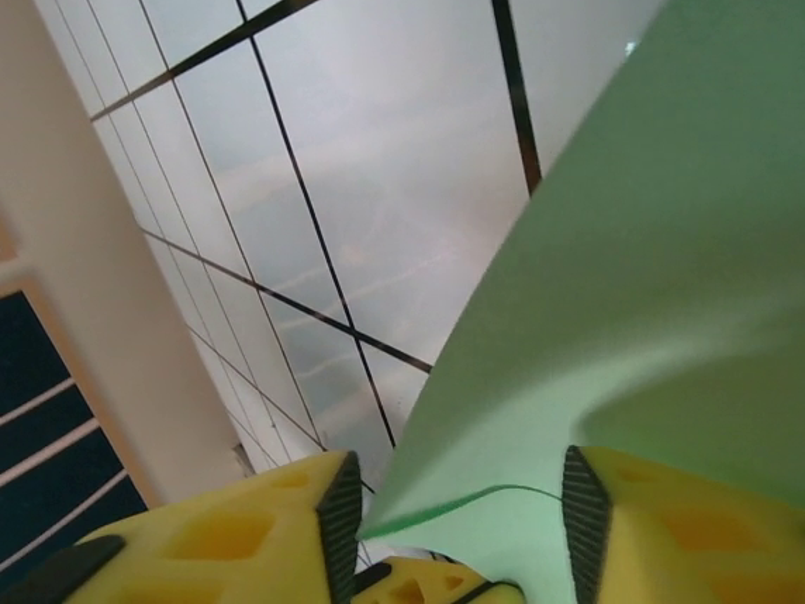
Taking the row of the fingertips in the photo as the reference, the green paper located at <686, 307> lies above it.
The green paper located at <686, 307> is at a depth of 8.1 centimetres.
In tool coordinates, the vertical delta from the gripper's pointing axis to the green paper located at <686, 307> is 3.2 centimetres up.
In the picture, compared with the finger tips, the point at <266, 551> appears lower.
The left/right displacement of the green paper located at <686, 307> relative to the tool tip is 3.2 centimetres to the right.
